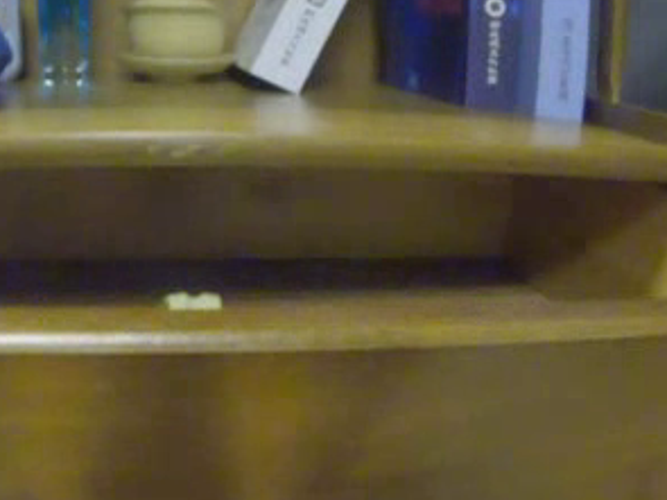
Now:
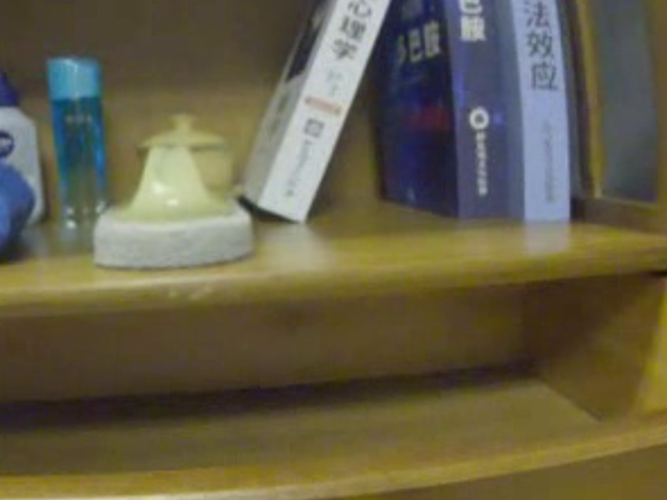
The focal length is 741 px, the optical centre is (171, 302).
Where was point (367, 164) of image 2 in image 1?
[368, 47]
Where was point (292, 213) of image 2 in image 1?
[286, 83]
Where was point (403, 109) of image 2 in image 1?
out of view
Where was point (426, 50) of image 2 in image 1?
out of view
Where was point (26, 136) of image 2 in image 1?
out of view
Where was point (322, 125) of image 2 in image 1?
out of view
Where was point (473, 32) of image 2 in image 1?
out of view
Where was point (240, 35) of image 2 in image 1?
out of view
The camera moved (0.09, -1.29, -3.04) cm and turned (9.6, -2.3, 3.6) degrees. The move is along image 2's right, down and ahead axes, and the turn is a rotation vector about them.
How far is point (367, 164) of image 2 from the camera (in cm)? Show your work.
Same point in image 1: (368, 47)
Lens distortion: too large to triangulate
Depth ≈ 63.1 cm
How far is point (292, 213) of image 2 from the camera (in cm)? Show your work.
Same point in image 1: (286, 83)
Lens distortion: too large to triangulate
Depth ≈ 47.6 cm
